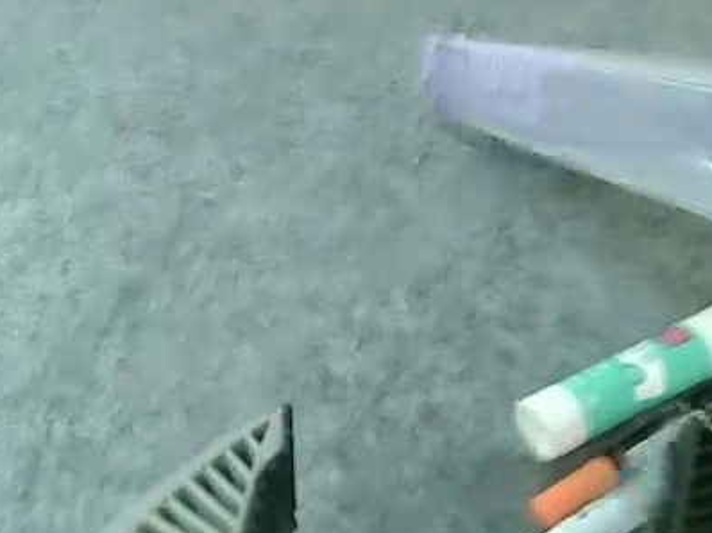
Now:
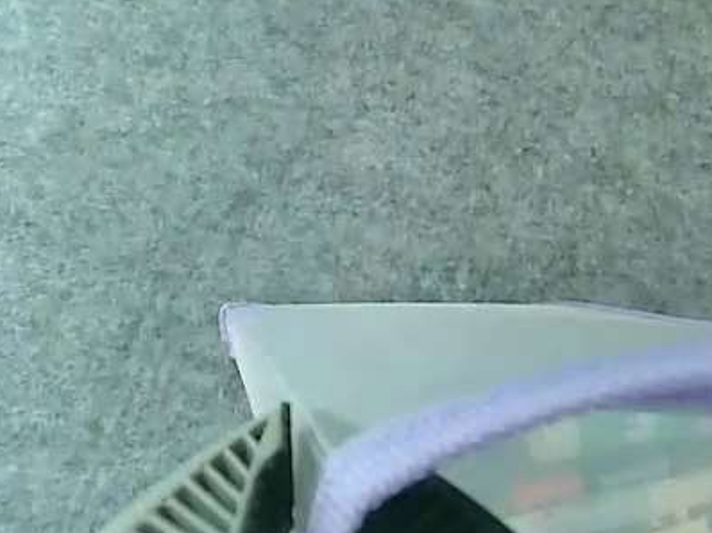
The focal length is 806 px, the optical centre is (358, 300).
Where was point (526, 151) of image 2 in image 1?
[424, 157]
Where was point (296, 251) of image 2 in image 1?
[201, 327]
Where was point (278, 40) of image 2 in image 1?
[129, 137]
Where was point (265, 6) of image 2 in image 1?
[109, 112]
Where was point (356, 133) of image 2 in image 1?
[237, 195]
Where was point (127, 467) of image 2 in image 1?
out of view
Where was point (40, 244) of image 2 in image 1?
out of view
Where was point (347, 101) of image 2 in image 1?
[219, 169]
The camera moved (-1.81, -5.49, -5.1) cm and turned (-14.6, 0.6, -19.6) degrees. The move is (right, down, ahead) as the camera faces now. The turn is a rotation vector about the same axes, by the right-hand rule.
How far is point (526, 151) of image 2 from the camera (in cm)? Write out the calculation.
Same point in image 1: (424, 157)
Lens distortion: small
With the camera's turn undone = (424, 157) rotated by (14.6, -0.6, 19.6) degrees = (505, -33)
Parallax in y = -33 - 151 = -184 px
Pixels from centre = -33 - 300 = -333 px
Depth = (focal length * move down - pixels from centre * move ahead) / parallax = (806 * (-5.49) - (-333) * (-5.1)) / (-184) = (-4424.94 - 1698.3) / (-184) = -6123.24 / (-184) = 33.3 cm
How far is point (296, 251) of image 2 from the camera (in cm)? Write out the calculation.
Same point in image 1: (201, 327)
Lens distortion: small
With the camera's turn undone = (201, 327) rotated by (14.6, -0.6, 19.6) degrees = (223, 64)
Parallax in y = 64 - 251 = -187 px
Pixels from centre = 64 - 300 = -236 px
Depth = (focal length * move down - pixels from centre * move ahead) / parallax = (806 * (-5.49) - (-236) * (-5.1)) / (-187) = (-4424.94 - 1203.6) / (-187) = -5628.54 / (-187) = 30.1 cm
